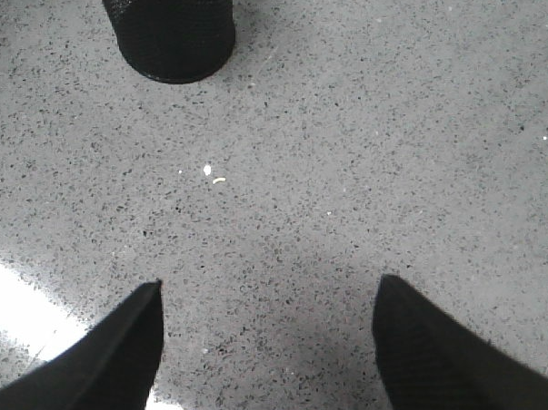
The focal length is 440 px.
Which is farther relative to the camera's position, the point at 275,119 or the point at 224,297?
the point at 275,119

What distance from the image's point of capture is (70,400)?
0.066m

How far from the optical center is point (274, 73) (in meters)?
0.315

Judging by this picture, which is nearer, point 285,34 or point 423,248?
point 423,248

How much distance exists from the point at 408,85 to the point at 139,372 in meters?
0.288

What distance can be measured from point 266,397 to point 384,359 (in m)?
0.163

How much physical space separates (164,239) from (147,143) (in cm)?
6.5

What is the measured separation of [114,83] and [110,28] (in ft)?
0.150

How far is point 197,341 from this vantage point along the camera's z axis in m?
0.259

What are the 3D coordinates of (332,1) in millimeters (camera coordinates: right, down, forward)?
(45, -156, 339)

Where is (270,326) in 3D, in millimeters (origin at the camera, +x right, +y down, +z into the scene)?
(-2, 71, 265)

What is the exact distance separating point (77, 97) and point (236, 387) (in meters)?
0.210

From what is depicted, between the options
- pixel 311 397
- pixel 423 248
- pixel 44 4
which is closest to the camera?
pixel 311 397

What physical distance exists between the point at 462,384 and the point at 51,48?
0.325 m

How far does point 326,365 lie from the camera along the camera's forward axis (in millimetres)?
261

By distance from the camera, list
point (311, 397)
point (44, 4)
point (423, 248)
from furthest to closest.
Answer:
point (44, 4), point (423, 248), point (311, 397)

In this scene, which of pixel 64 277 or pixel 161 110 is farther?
pixel 161 110

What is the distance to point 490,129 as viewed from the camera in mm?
317

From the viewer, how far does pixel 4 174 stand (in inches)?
10.87

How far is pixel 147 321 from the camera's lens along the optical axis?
0.097 meters

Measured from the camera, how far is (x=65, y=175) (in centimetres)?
27.9

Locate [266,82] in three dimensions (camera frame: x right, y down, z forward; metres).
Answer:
(-0.005, -0.086, 0.312)

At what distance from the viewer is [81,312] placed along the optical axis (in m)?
0.257
